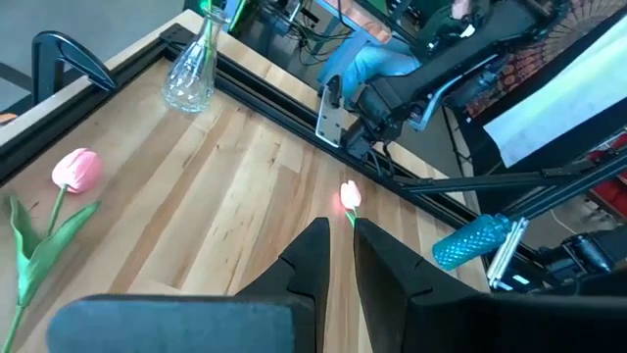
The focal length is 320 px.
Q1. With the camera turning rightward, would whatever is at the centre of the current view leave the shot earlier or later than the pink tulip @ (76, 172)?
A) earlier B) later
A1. B

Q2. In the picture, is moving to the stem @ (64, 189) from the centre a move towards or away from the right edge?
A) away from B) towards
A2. A

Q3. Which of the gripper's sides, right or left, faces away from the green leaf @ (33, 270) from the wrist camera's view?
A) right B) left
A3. A

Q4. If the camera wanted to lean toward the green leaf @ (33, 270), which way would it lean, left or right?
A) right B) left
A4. B

